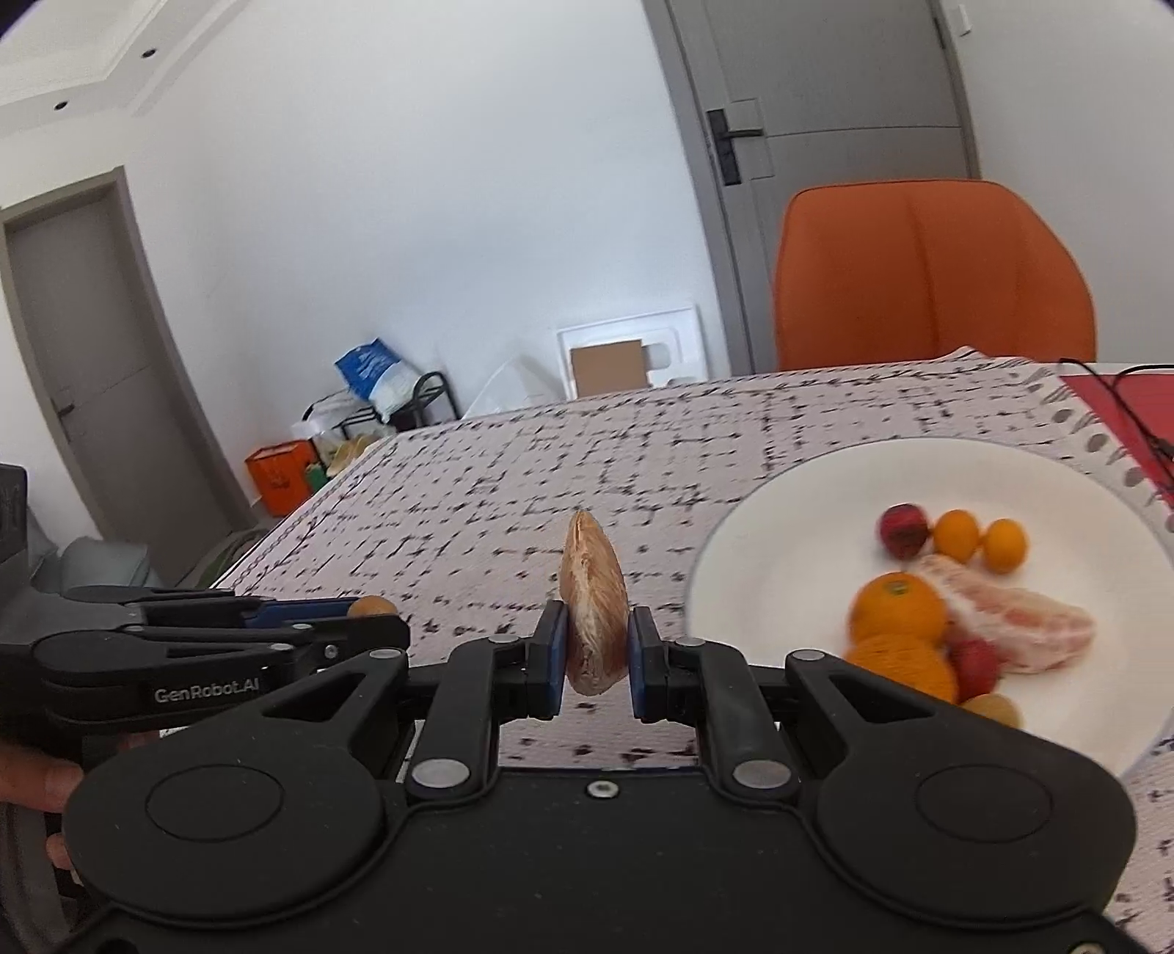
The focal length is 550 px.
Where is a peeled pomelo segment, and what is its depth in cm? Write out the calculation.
Pixel: (594, 613)
Opposite edges: (566, 604), (628, 598)
Size in the image = √((628 - 566)² + (604 - 598)²) = 62 px
Physical size ≈ 1.5 cm
Depth = focal length · physical size / size in the image = 550 · 1.5 / 62 = 13.3 cm
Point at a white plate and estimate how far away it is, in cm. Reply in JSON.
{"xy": [778, 528], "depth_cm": 23.7}
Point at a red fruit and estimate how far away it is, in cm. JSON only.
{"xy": [903, 528], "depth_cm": 21.6}
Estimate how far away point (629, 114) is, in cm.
133.5
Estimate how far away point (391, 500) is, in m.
0.436
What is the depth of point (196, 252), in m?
1.882
